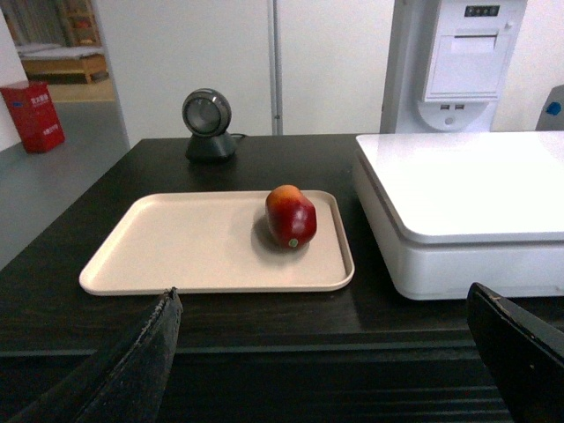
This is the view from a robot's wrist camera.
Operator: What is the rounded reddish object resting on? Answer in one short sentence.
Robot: It is resting on the shallow cream-coloured tray.
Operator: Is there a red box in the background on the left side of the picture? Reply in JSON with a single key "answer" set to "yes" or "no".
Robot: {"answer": "yes"}
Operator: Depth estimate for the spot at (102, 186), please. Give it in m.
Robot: 0.627
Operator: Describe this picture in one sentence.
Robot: A robot's dark gripper fingers reach toward a dark table holding a shallow cream tray with a reddish fruit-like object, beside a large white bin and a round grey device on a stand.
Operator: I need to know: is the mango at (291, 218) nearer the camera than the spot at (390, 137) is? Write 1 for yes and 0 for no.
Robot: 1
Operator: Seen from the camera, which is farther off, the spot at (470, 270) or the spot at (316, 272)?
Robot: spot at (316, 272)
